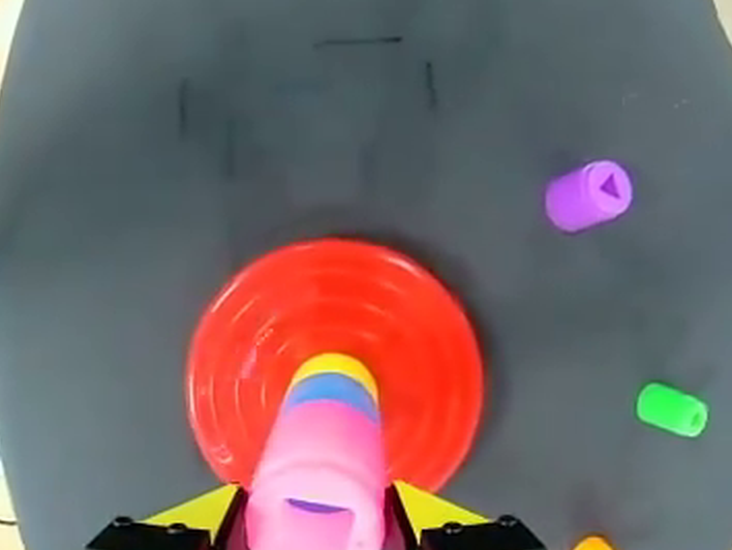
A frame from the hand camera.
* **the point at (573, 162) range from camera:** 25.8 centimetres
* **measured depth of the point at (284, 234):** 25.2 centimetres
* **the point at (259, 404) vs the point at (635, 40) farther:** The point at (635, 40)
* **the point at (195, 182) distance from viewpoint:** 25.2 centimetres
